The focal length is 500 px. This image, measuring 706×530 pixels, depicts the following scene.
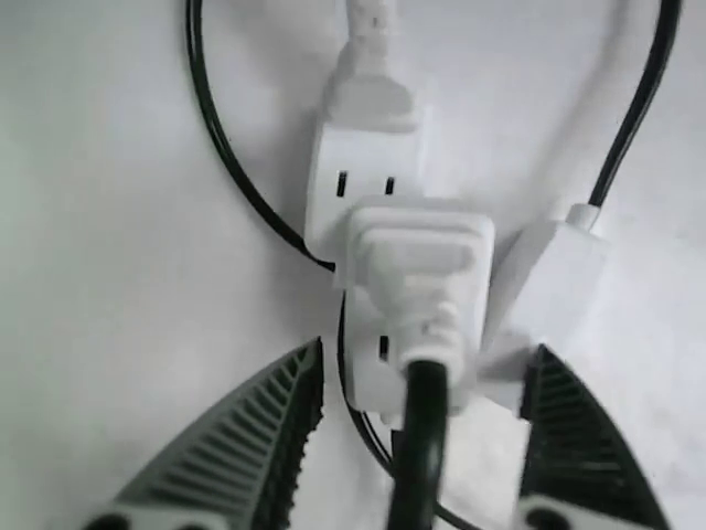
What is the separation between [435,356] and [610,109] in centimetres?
10.0

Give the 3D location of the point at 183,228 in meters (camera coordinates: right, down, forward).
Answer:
(-0.051, -0.010, 0.160)

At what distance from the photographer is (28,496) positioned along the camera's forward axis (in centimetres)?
17.6

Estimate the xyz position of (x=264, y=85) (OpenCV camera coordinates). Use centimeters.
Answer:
(-2.5, -5.4, 15.5)

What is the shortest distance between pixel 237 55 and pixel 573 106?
102mm

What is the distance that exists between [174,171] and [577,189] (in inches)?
4.87

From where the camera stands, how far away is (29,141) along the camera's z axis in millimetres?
156

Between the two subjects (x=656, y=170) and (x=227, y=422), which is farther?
(x=656, y=170)

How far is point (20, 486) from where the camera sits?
17.5 centimetres

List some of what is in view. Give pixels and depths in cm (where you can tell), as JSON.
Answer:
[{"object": "white plug", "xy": [419, 260], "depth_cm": 10.8}, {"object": "white outlet block", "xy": [359, 199]}]

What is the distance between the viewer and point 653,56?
13.5 centimetres

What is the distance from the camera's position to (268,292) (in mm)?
162

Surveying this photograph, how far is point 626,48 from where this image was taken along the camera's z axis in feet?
0.478

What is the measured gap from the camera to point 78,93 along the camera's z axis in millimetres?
152

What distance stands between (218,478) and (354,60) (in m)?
0.096

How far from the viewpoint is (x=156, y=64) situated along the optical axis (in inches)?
5.93

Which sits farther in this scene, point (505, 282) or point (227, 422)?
point (505, 282)
